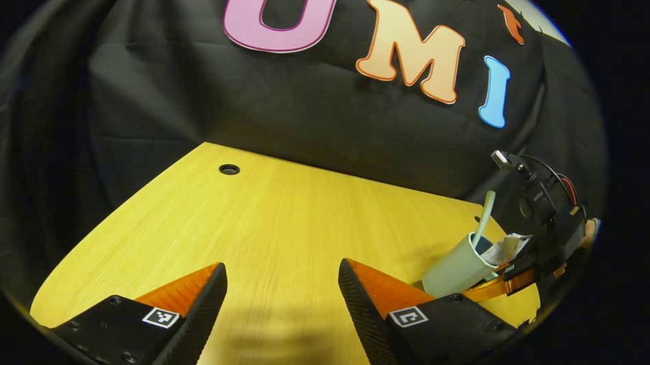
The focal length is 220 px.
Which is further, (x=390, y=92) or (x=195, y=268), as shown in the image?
(x=390, y=92)

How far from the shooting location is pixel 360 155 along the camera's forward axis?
0.649 meters

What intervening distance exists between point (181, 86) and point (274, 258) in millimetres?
568

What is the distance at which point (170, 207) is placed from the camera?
1.069 ft

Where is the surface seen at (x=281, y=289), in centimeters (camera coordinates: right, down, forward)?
(-5.5, 17.2, 27.0)

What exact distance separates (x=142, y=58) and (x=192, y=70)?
17.8 centimetres

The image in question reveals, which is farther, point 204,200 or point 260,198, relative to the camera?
point 260,198

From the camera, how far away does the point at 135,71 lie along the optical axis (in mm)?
360

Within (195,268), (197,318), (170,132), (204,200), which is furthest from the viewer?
(170,132)

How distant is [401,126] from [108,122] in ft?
2.952

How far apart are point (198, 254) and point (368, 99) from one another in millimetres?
562

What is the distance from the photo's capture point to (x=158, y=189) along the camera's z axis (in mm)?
351

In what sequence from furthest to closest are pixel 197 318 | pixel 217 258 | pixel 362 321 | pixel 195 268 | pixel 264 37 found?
pixel 264 37 → pixel 217 258 → pixel 195 268 → pixel 362 321 → pixel 197 318

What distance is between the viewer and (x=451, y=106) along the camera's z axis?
1.841 ft

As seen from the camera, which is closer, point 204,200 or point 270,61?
point 204,200

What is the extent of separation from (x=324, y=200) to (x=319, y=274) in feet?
0.753

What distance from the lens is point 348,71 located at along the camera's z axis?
0.495 metres

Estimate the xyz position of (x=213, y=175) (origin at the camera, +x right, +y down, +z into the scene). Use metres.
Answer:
(-0.263, -0.019, 0.469)

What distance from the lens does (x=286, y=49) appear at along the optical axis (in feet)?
1.458

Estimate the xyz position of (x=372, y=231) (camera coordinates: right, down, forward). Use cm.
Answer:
(10.6, 12.0, 46.0)

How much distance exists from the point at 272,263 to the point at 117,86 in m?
0.687

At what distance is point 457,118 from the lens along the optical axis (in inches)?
22.99

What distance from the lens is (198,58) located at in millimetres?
422
